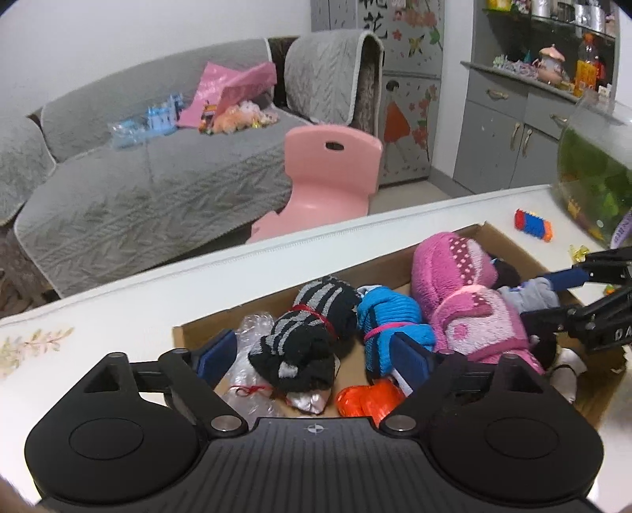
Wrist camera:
From the look of it, pixel <275, 25> is 43 inches from the camera.
In this image, the depth of pixel <474, 157> is roughly 45 inches.
Pixel <243, 94> appears at a camera distance of 38 inches.
The estimated depth of pixel <264, 302> from the camera is 9 inches.
As the crow flies, pixel <264, 302> to pixel <255, 239> is 22 inches.
Pixel <275, 25> lies at a distance from pixel <474, 157> of about 46 inches.
